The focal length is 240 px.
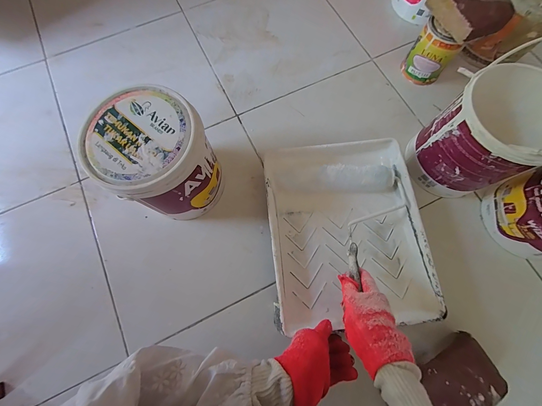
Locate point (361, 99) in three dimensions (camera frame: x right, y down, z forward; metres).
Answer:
(0.235, -0.267, 0.608)

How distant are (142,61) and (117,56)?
6.8 centimetres

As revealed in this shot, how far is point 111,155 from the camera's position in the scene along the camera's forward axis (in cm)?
34.0

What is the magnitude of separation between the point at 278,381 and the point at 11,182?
727 millimetres

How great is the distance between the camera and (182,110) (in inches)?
14.03

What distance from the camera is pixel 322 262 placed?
1.512ft

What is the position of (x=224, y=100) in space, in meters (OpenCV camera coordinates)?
(-0.120, -0.263, 0.604)

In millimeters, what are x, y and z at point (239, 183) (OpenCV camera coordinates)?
(-72, -46, 542)

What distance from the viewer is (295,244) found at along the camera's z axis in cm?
47.2

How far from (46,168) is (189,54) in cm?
46.3

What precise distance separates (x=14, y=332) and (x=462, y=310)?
90.8 centimetres

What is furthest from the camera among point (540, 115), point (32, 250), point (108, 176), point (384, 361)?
point (32, 250)

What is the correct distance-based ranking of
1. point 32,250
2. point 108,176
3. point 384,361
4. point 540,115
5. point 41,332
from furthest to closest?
point 32,250, point 41,332, point 540,115, point 108,176, point 384,361

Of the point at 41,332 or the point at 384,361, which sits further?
the point at 41,332

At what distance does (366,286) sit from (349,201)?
186 mm

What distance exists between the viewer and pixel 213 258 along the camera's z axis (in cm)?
51.2

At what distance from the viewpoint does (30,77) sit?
62.9 centimetres

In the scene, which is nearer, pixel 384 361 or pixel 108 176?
pixel 384 361

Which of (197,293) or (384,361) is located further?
(197,293)

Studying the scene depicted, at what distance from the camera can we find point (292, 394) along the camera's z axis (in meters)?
0.287

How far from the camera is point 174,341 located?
455 mm

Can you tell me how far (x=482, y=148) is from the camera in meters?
0.379

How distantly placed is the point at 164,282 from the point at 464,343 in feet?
1.880
